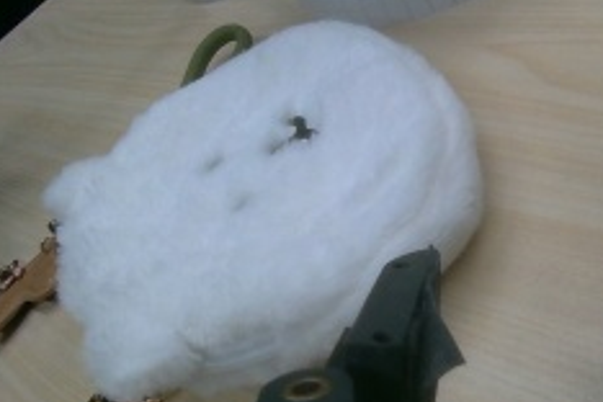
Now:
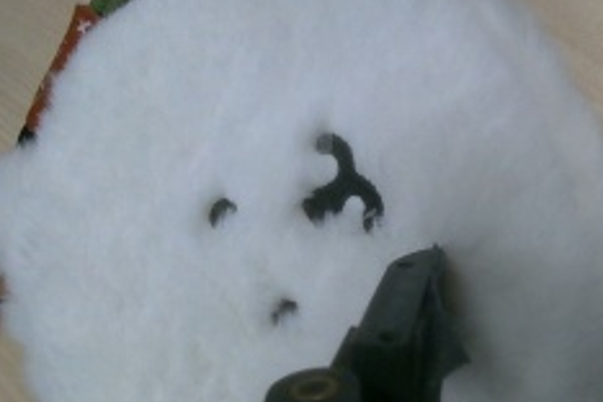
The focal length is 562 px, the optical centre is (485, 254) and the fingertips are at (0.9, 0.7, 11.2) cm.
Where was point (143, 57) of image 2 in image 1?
[190, 100]
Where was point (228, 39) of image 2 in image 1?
[243, 88]
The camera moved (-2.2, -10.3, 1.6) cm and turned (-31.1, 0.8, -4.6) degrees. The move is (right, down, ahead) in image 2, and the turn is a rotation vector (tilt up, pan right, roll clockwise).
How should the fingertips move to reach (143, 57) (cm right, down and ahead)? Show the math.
Same point in image 1: (190, 100)
Lens distortion: small
With the camera's turn undone = (190, 100) rotated by (31.1, -0.8, 4.6) degrees = (87, -382)
Disparity in y = -382 - 57 = -439 px
Pixels from centre = -382 - 254 = -636 px
Depth = (focal length * move down - pixels from centre * move ahead) / disparity = (562 * (-10.3) - (-636) * 1.6) / (-439) = (-5788.6 - (-1017.6)) / (-439) = -4771 / (-439) = 10.9 cm
Right of the camera = (x - centre x) * depth / focal length = (143 - 485) * 10.9 / 562 = -6.6 cm
Down from the camera = (y - centre y) * depth / focal length = (57 - 254) * 10.9 / 562 = -3.8 cm
From the fingertips = (right, down, depth) - fingertips = (-6.6, -3.8, 10.9) - (0.9, 0.7, 11.2) = (-7.5, -4.5, -0.3) cm
Between the fingers? no
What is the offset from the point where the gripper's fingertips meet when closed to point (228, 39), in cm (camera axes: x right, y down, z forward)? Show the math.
Same point in image 1: (243, 88)
Lens distortion: small
With the camera's turn undone = (243, 88) rotated by (31.1, -0.8, 4.6) degrees = (161, -398)
Disparity in y = -398 - 39 = -437 px
Pixels from centre = -398 - 254 = -652 px
Depth = (focal length * move down - pixels from centre * move ahead) / disparity = (562 * (-10.3) - (-652) * 1.6) / (-437) = (-5788.6 - (-1043.2)) / (-437) = -4745.4 / (-437) = 10.9 cm
Right of the camera = (x - centre x) * depth / focal length = (228 - 485) * 10.9 / 562 = -5.0 cm
Down from the camera = (y - centre y) * depth / focal length = (39 - 254) * 10.9 / 562 = -4.2 cm
From the fingertips = (right, down, depth) - fingertips = (-5.0, -4.2, 10.9) - (0.9, 0.7, 11.2) = (-5.9, -4.9, -0.3) cm
Between the fingers? no
